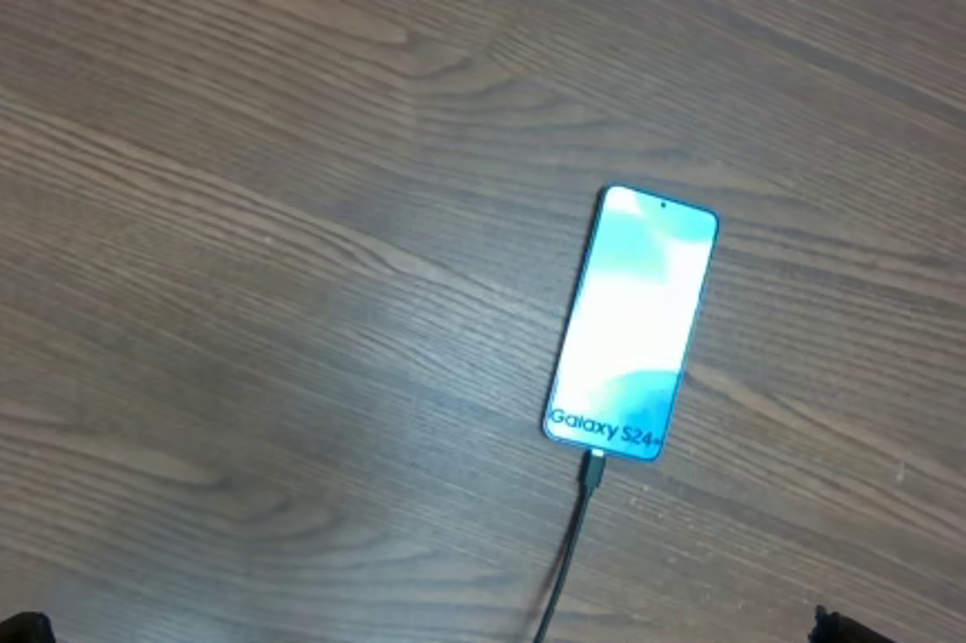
Can the hand, opened 12cm, get around the phone?
Options: No | Yes

Yes

Measure longest side of the phone.
Options: 8.7cm | 15.4cm | 27.3cm

15.4cm

Depth to the phone, please.
Options: 43.2cm | 77.7cm | 139.8cm

43.2cm

